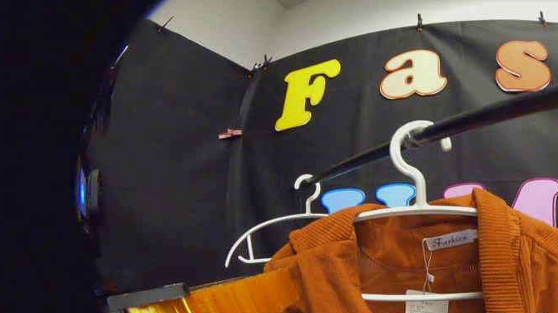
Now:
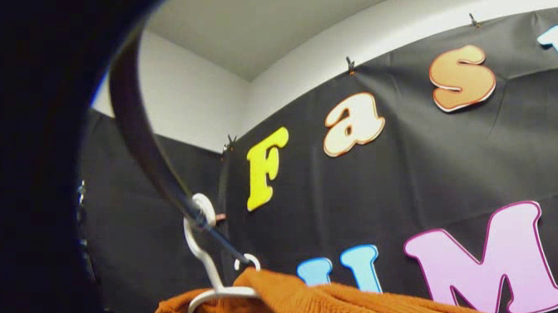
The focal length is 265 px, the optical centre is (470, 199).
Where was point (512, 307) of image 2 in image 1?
hidden
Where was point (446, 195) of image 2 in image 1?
[489, 158]
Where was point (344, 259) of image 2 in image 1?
[380, 194]
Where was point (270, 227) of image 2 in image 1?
[299, 150]
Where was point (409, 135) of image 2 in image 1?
[467, 100]
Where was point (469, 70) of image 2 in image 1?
[531, 63]
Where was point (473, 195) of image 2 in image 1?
[510, 163]
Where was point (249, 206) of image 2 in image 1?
[278, 126]
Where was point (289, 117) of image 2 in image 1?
[343, 52]
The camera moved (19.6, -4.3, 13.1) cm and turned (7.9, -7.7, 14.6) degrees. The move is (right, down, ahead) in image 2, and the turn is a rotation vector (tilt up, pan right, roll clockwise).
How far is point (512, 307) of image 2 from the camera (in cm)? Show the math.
Match in image 1: hidden, so can't triangulate
Depth ≈ 55.7 cm
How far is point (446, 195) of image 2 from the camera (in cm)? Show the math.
Match in image 1: (489, 158)
Lens distortion: too large to triangulate
Depth ≈ 65.1 cm
